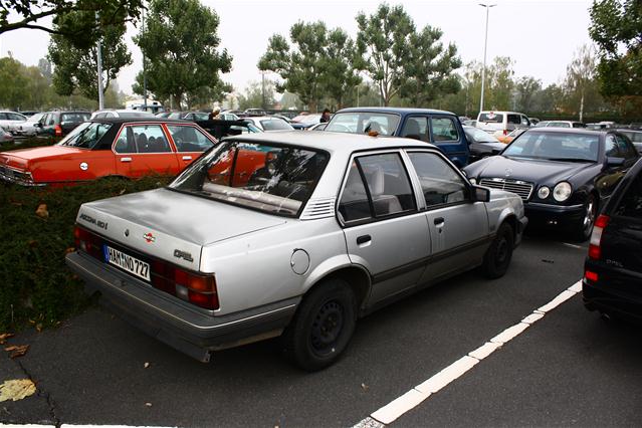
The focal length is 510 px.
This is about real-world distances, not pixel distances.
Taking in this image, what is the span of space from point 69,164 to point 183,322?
532cm

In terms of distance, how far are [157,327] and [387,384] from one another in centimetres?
152

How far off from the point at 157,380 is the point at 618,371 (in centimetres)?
318

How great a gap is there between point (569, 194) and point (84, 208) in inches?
232

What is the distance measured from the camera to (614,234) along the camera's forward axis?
12.1ft

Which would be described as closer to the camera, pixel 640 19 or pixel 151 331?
pixel 151 331

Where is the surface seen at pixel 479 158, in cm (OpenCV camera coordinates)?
(466, -164, 1507)

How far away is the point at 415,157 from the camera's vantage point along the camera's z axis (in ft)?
14.4

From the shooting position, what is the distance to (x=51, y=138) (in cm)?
1128

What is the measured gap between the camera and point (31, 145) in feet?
34.2

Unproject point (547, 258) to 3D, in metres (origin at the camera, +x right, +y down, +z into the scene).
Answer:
(2.85, 0.56, 6.47)

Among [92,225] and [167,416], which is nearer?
[167,416]

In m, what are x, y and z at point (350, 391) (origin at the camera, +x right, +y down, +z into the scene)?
(0.19, 1.14, 3.30)

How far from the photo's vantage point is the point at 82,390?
3238 mm

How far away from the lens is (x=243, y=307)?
9.66ft

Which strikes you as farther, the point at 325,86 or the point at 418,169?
the point at 325,86

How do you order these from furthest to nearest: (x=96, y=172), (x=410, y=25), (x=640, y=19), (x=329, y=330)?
(x=410, y=25) > (x=640, y=19) > (x=96, y=172) > (x=329, y=330)

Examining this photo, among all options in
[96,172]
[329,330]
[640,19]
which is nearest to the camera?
[329,330]

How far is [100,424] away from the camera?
9.50ft

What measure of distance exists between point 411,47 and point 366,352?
4233cm

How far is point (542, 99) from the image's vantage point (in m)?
77.8

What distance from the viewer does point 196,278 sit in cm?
286

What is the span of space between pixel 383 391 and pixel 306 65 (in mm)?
42031
